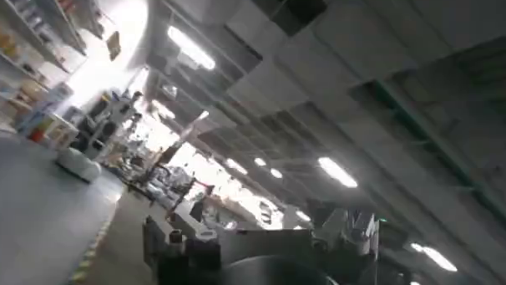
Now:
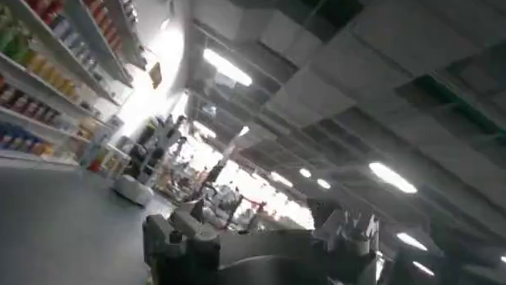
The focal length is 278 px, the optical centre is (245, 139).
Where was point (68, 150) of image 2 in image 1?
[4, 114]
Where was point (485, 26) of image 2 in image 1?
[424, 43]
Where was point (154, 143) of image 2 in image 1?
[105, 117]
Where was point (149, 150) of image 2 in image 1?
[100, 123]
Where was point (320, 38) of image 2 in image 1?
[285, 31]
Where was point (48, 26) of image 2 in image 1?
out of view
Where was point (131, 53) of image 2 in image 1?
[86, 18]
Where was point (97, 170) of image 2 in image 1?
[38, 140]
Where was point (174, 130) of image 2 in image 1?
[129, 106]
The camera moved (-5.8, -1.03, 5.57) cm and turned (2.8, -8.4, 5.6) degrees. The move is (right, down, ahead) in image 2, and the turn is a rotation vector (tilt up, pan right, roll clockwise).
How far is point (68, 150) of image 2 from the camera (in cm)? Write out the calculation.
In image 1: (4, 114)
Lens distortion: small
Corrected for the turn = (4, 114) rotated by (-2.8, 8.4, -5.6) degrees = (67, 149)
Parallax in x = 67 - 68 = -1 px, too small to triangulate
Estimated depth ≈ 411.3 cm
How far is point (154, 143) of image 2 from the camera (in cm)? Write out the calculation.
In image 1: (105, 117)
Lens distortion: small
Corrected for the turn = (105, 117) rotated by (-2.8, 8.4, -5.6) degrees = (152, 143)
Parallax in x = 152 - 154 = -2 px, too small to triangulate
Estimated depth ≈ 549.3 cm
